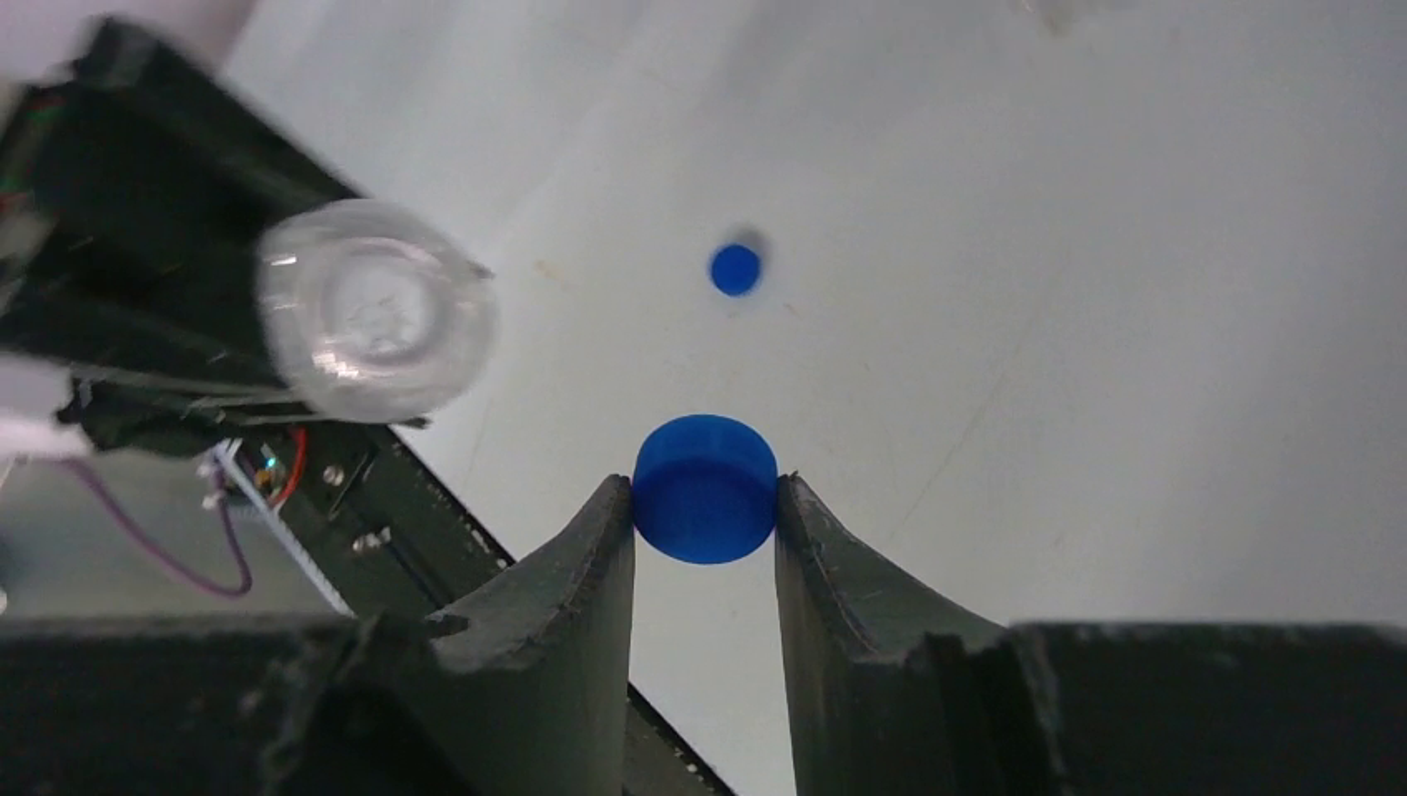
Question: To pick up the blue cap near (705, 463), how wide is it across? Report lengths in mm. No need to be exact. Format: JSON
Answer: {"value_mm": 27}

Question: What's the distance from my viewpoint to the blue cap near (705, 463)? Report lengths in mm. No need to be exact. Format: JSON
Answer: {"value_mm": 130}

